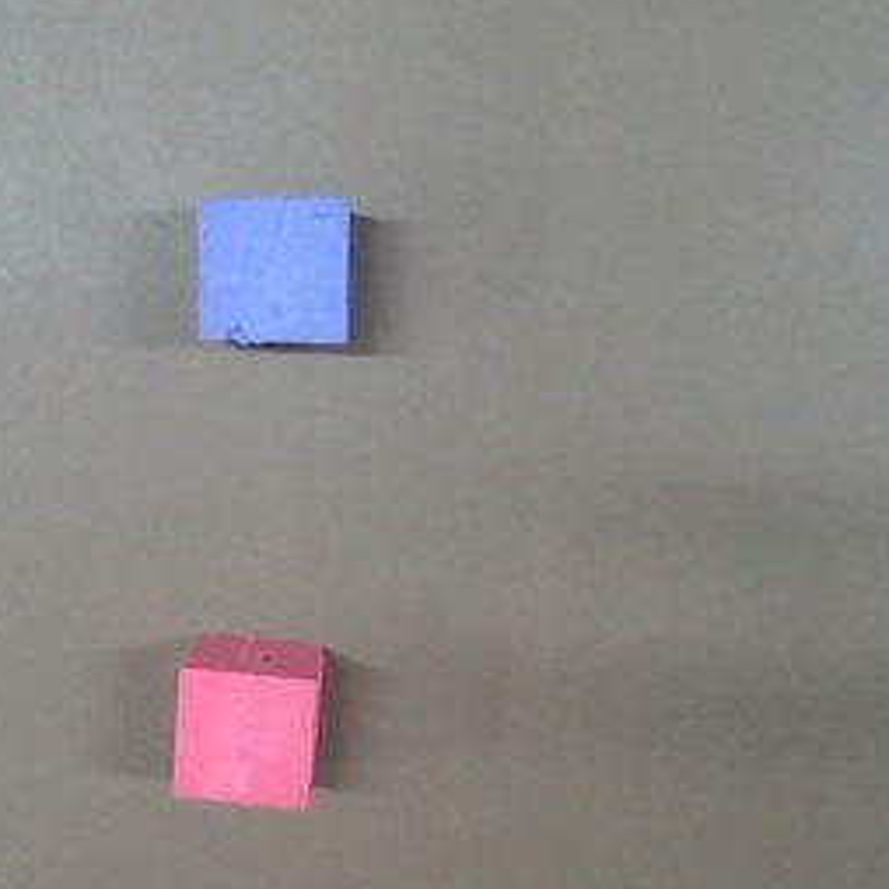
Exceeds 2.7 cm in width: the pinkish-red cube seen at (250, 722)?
yep
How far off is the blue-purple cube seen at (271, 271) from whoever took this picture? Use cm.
55.8 cm
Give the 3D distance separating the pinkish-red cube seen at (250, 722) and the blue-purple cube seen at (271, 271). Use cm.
19.2 cm
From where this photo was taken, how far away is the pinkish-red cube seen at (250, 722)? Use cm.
58.6 cm
